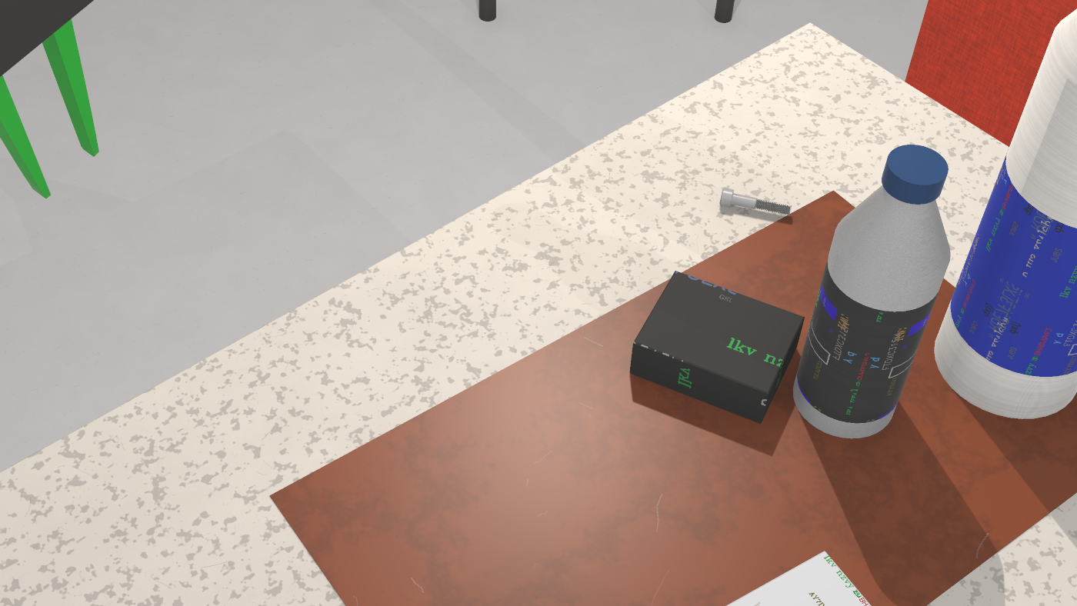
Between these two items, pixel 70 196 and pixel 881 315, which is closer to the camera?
pixel 881 315

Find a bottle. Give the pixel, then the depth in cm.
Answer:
[875,299], 68.1 cm

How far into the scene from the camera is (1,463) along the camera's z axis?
1.506 meters

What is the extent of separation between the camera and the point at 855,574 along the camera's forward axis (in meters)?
0.707

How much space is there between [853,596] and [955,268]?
365mm

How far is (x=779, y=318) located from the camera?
0.790m

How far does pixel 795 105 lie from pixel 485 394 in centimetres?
35.6

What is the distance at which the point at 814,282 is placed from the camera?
0.852 metres

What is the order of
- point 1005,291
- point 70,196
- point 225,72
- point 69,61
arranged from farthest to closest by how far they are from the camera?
point 225,72 → point 70,196 → point 1005,291 → point 69,61

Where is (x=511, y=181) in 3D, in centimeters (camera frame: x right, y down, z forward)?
(-3.8, -17.2, 184.6)

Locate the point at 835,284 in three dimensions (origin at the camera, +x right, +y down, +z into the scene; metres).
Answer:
(0.158, -0.010, 0.698)

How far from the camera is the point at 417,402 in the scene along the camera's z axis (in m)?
0.779

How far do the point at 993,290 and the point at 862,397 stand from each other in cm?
9.3

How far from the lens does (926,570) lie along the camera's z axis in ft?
2.330

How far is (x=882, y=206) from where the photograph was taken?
663mm

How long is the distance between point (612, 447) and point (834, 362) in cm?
13.5

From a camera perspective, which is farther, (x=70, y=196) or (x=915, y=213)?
(x=70, y=196)

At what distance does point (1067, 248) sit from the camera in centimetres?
67.9
